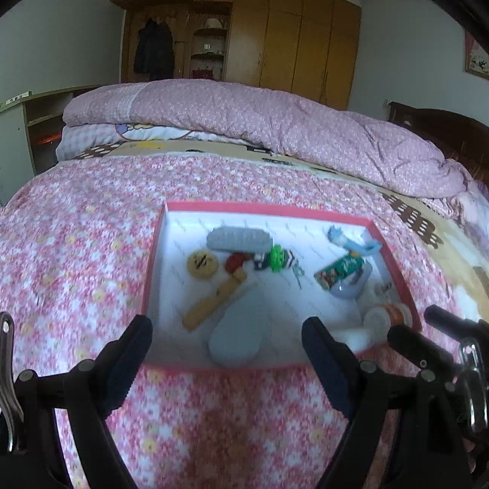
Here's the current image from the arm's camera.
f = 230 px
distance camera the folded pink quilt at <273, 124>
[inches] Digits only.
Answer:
24.2
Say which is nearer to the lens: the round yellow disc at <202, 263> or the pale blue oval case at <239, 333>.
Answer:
pale blue oval case
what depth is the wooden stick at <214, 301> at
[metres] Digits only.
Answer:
0.196
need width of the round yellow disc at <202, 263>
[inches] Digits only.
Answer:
1.2
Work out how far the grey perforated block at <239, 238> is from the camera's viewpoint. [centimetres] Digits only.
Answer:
23.8
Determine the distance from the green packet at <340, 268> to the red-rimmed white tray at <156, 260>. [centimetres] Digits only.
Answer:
19.8
